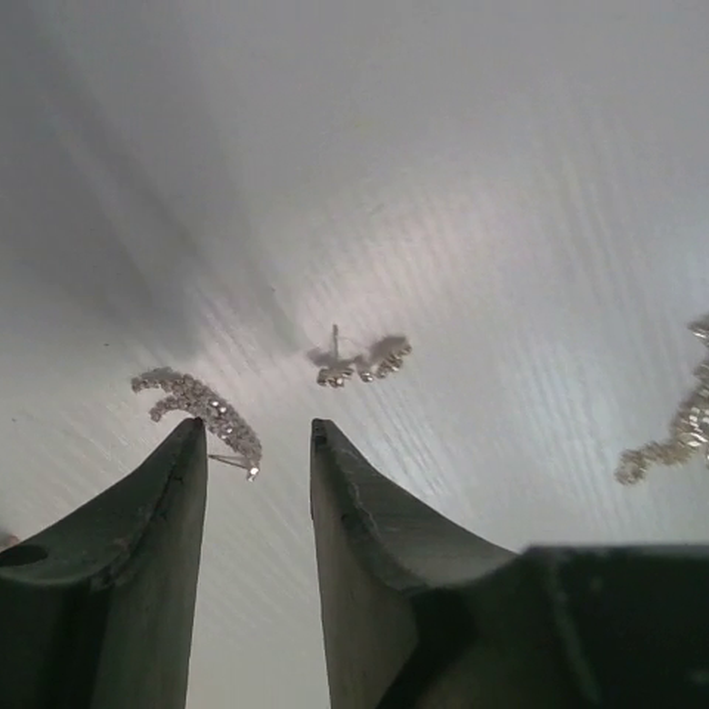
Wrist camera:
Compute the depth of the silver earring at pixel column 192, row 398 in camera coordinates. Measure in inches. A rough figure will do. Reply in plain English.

Estimated at 7 inches.

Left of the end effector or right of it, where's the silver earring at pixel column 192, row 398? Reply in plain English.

Left for the silver earring at pixel column 192, row 398.

